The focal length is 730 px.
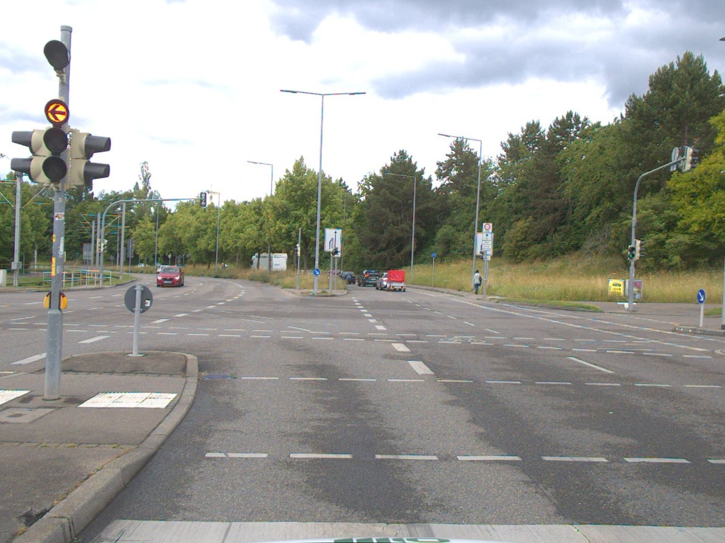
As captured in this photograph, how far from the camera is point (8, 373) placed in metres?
9.99

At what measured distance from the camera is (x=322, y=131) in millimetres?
42791

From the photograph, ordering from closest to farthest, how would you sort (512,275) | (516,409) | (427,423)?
1. (427,423)
2. (516,409)
3. (512,275)

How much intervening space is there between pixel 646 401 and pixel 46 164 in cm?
738

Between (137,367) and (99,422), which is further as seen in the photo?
(137,367)

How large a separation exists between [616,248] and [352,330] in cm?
4017

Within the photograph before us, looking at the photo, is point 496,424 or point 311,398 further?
point 311,398

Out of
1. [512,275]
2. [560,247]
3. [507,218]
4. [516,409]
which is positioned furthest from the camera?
[507,218]

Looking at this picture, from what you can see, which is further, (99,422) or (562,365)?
(562,365)

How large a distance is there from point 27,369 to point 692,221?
4651 cm

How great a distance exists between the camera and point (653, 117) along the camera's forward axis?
53.5m

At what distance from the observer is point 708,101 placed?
172 feet

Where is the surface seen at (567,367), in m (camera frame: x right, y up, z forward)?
(3.25, -1.46, 11.66)

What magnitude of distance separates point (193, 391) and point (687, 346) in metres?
11.4

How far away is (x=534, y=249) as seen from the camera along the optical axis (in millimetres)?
70116

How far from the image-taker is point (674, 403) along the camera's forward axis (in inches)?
346

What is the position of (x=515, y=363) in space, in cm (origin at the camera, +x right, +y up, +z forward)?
(253, -145, 1212)

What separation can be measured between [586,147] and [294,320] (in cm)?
5286

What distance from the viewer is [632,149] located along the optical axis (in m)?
54.7

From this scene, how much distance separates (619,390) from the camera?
9599 millimetres

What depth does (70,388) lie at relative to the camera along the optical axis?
28.1ft

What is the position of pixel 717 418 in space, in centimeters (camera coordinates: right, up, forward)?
(382, -151, 793)

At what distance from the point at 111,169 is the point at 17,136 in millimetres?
1014
